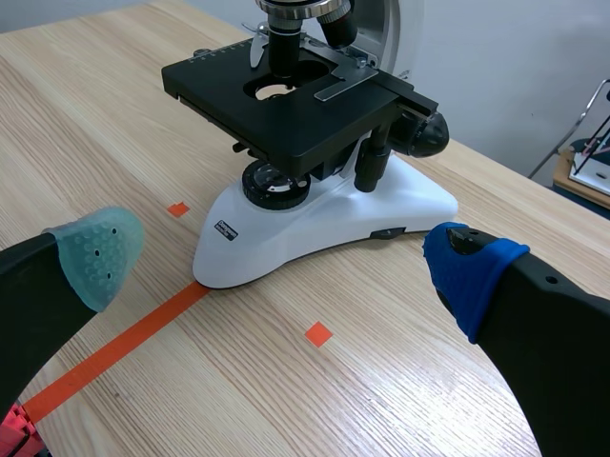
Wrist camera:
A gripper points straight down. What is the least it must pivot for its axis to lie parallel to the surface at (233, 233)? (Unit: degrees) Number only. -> 68
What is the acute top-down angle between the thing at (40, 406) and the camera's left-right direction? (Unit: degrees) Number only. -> 48
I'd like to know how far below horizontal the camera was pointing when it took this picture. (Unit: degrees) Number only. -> 49
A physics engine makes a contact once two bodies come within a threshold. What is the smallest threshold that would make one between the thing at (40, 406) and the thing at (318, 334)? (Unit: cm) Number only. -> 10.4
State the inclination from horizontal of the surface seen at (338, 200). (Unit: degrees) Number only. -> 33
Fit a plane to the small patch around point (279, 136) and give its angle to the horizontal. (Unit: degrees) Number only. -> 2
